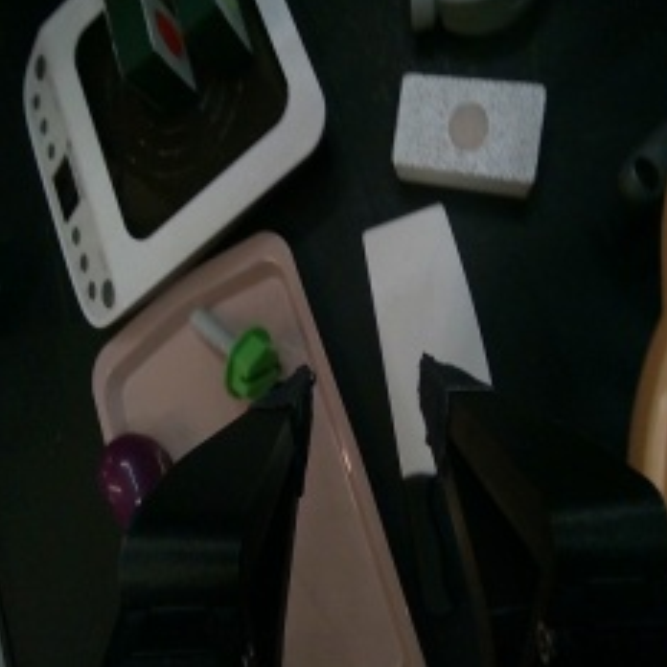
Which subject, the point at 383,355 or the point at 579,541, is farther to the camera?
the point at 383,355

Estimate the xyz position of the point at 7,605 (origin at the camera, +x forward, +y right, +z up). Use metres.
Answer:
(0.307, -0.219, -0.137)

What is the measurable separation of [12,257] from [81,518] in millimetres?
150

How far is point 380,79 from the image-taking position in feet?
0.839

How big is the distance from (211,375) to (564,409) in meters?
0.196

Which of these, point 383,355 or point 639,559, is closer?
point 639,559

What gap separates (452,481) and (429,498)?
0.117 metres

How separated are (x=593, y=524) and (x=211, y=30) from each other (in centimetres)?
23.0

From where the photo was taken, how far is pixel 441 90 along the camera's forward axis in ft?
0.759

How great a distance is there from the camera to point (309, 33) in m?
0.269

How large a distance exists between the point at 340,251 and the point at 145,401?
144 millimetres

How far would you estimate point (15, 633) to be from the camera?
0.304m

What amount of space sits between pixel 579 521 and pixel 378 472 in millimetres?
174

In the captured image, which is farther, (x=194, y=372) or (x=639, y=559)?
(x=194, y=372)

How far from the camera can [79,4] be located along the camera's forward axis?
281 millimetres

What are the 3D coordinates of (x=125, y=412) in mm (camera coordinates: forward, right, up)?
(292, -134, -38)

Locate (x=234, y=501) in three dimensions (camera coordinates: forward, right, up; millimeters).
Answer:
(78, -17, -22)

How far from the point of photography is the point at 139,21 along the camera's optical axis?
0.750ft

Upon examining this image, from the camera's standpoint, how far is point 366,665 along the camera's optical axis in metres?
0.239

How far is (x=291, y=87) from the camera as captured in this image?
0.779 ft

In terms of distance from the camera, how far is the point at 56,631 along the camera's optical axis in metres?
0.296
